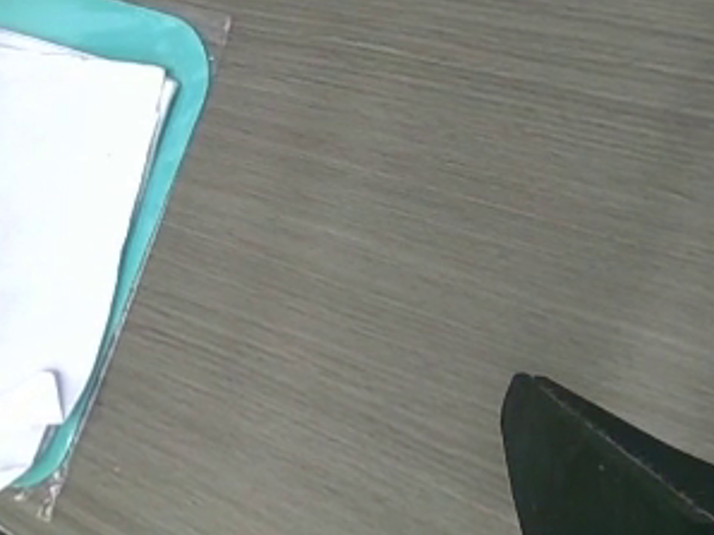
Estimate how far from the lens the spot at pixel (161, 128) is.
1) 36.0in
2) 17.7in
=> 2
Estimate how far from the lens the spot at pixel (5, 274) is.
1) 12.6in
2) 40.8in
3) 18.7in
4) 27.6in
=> 3
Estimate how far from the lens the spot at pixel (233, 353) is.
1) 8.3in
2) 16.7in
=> 2
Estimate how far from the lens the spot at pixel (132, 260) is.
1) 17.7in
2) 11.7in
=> 1
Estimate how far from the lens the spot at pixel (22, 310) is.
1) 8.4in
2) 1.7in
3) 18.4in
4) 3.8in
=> 3
